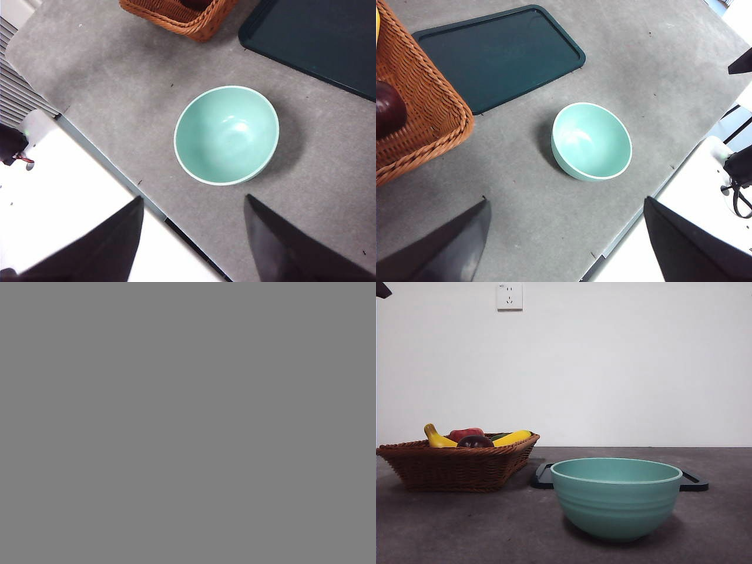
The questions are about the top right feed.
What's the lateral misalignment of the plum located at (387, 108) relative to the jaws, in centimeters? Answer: About 19.1 cm left, I think.
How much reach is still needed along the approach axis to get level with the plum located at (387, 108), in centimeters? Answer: Looks like 17.1 cm.
